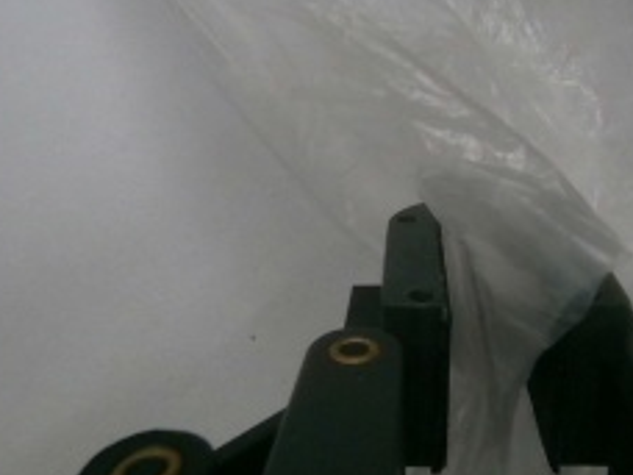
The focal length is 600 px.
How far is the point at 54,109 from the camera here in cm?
15.1

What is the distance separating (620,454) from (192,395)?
2.84 inches

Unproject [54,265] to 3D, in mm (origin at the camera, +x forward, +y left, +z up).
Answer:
(130, 51, -5)

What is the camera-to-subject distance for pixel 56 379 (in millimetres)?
116

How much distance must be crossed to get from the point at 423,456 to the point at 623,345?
2.9 cm

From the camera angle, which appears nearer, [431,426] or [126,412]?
[431,426]

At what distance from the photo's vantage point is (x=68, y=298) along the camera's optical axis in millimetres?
125

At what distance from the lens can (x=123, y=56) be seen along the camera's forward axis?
0.516 ft

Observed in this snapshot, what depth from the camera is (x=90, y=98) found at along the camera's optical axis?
5.99 inches

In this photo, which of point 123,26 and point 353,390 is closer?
point 353,390

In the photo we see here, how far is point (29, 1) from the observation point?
17.1 cm

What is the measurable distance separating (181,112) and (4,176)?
0.133 ft

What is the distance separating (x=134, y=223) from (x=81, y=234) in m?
0.011

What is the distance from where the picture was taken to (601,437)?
73 millimetres

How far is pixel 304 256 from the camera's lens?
0.111 m

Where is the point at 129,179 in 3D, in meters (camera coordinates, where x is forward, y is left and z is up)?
(0.139, 0.040, 0.013)

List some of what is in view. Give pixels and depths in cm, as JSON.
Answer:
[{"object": "bag", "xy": [506, 265], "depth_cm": 8.5}]

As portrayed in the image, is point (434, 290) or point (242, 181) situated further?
point (242, 181)
